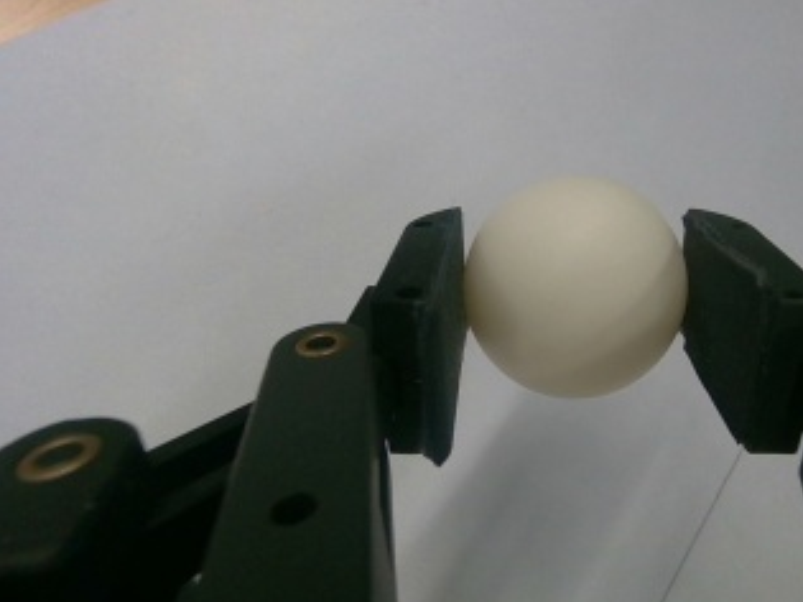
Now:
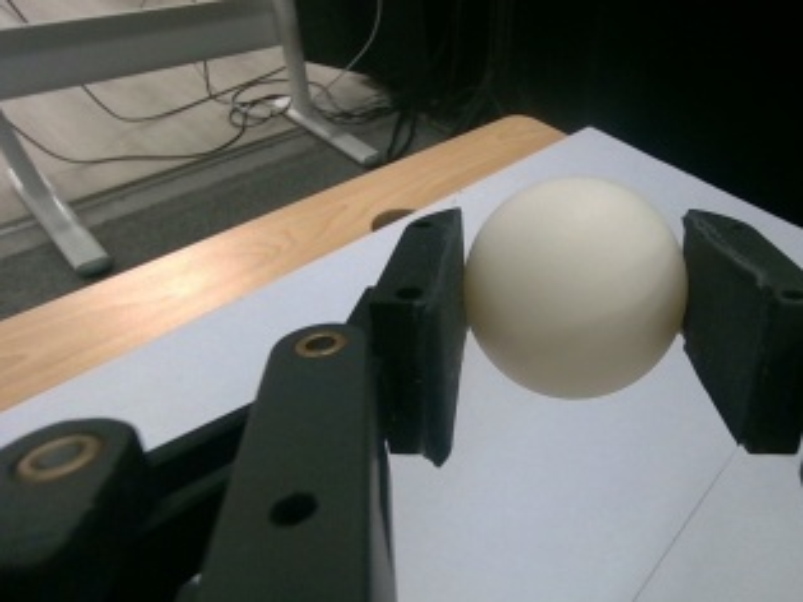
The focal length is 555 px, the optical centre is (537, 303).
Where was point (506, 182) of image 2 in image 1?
out of view
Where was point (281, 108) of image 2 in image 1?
out of view
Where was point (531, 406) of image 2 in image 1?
hidden
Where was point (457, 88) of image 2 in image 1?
out of view
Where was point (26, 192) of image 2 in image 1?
out of view
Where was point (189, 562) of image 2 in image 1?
on the gripper
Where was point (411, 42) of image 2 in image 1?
out of view
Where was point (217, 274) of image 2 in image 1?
out of view
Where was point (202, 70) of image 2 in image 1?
out of view
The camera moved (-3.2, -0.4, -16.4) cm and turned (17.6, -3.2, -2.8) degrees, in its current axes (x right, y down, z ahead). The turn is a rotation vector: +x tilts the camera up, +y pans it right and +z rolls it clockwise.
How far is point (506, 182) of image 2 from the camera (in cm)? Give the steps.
Match in image 1: out of view, so can't triangulate
Depth ≈ 51.3 cm
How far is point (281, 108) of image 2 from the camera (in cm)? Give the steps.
Match in image 1: out of view, so can't triangulate
Depth ≈ 201.3 cm
